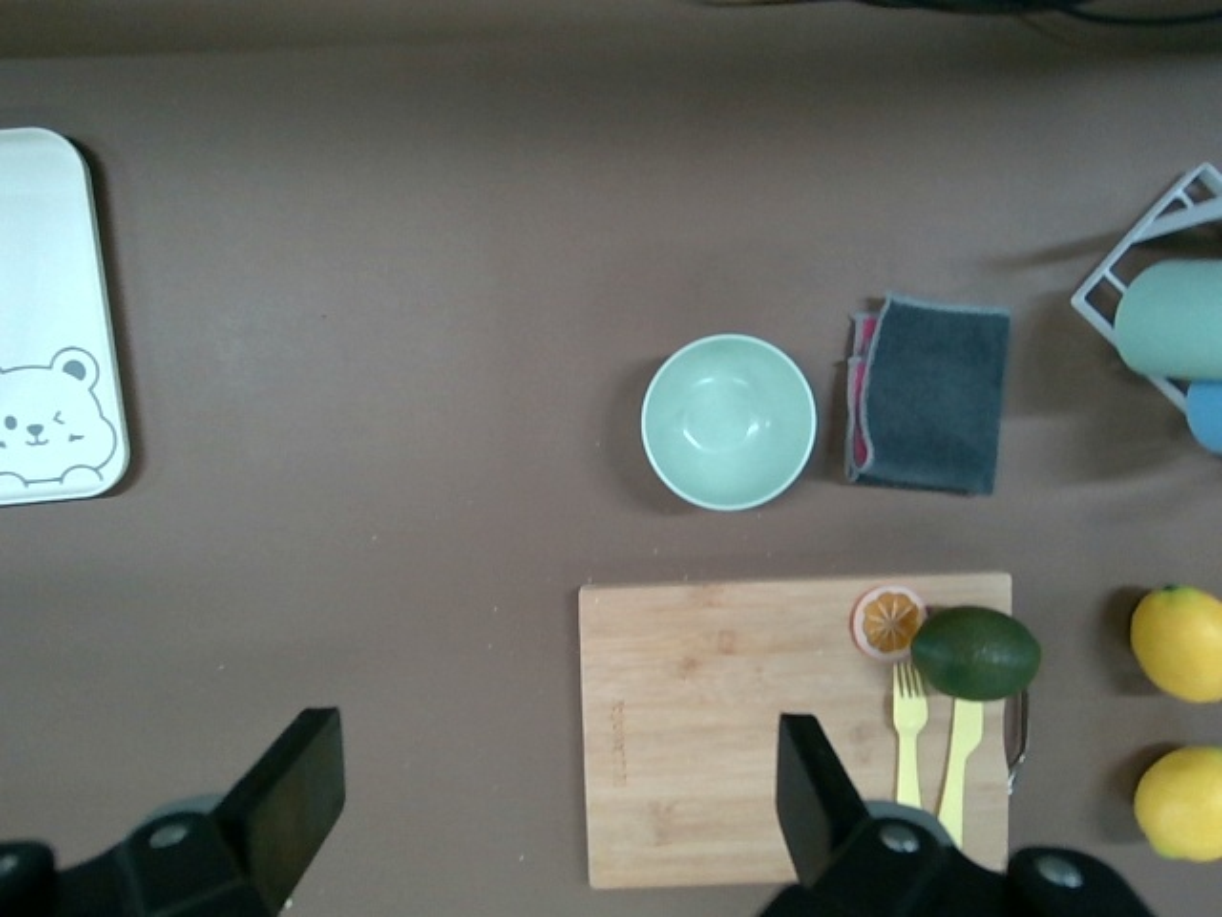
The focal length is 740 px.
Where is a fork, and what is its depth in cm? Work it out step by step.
Location: (909, 711)
Edge pixels: (909, 663), (909, 805)
Apparent span = 805 - 663 = 142 px
Real span: about 11.3 cm
Distance = focal length * real span / apparent span = 740 * 11.3 / 142 = 58.9 cm
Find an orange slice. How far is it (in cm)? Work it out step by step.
Location: (888, 616)
Edge pixels: (869, 653), (902, 587)
Apparent span = sqrt((902 - 869)^2 + (653 - 587)^2) = 74 px
Real span: about 5.6 cm
Distance = focal length * real span / apparent span = 740 * 5.6 / 74 = 56.0 cm
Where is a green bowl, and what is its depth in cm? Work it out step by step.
Location: (728, 415)
Edge pixels: (642, 422), (816, 422)
Apparent span = 816 - 642 = 174 px
Real span: about 12.0 cm
Distance = focal length * real span / apparent span = 740 * 12.0 / 174 = 51.0 cm
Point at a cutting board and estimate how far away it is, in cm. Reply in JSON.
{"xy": [694, 667], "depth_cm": 56.1}
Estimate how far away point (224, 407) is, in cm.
55.7
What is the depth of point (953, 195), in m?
0.552
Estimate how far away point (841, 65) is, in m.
0.545
